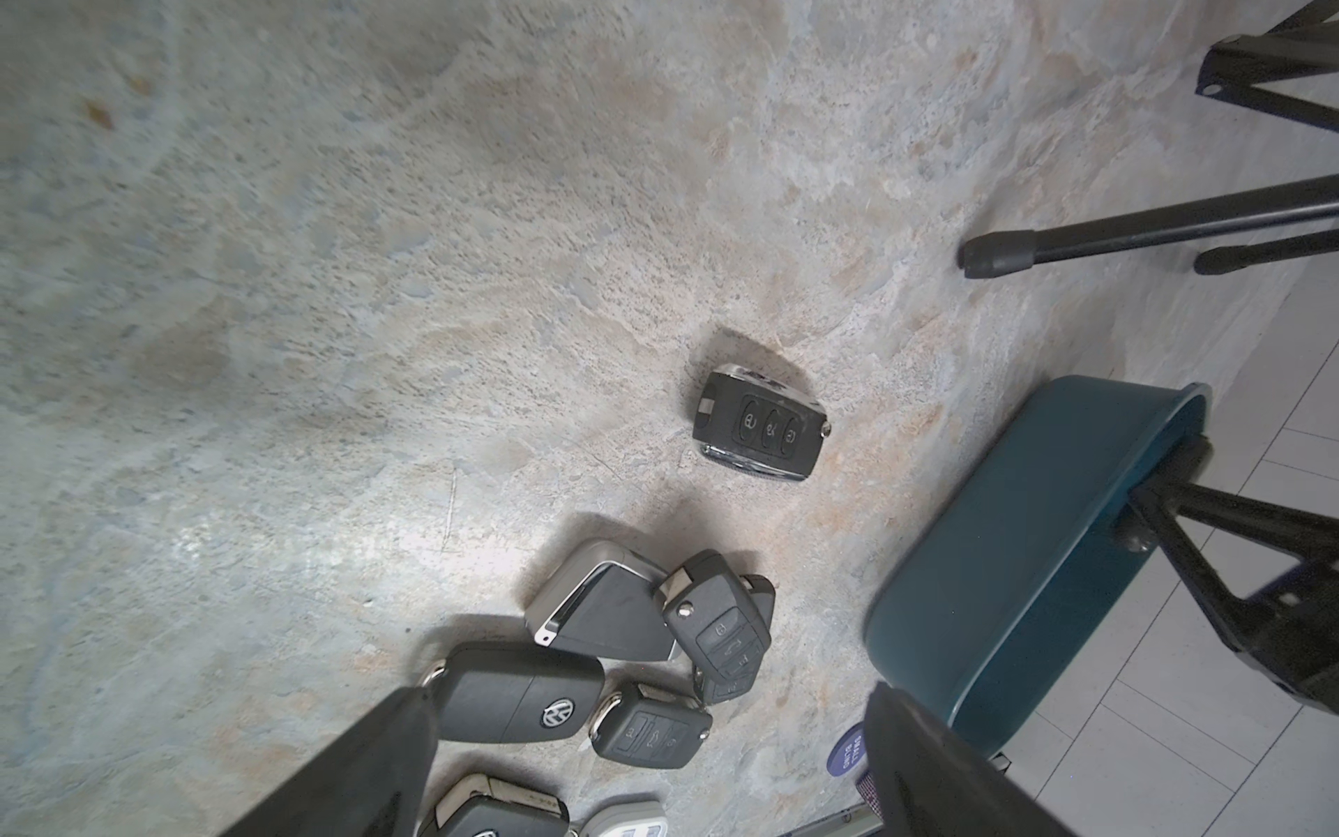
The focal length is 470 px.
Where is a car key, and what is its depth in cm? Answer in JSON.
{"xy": [648, 727], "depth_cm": 20.6}
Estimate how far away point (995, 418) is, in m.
0.292
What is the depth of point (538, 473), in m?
0.155
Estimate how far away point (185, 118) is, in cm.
9.0
